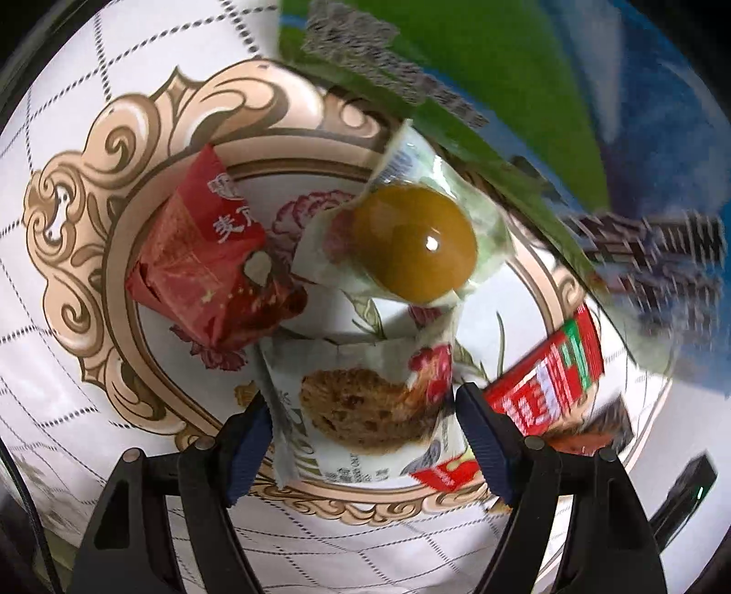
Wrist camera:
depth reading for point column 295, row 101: 0.07 m.
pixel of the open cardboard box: Not in the image.
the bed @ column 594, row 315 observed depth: Not in view.
